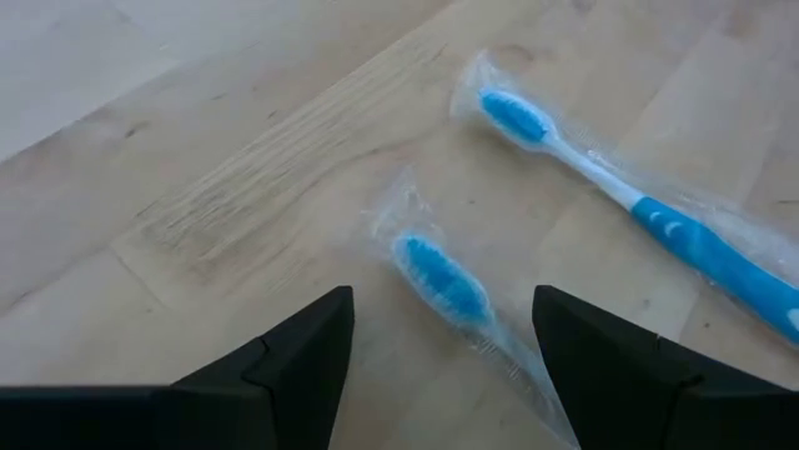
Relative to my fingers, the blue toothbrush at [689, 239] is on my right.
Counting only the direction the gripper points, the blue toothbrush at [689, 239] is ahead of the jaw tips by 1.8 cm.
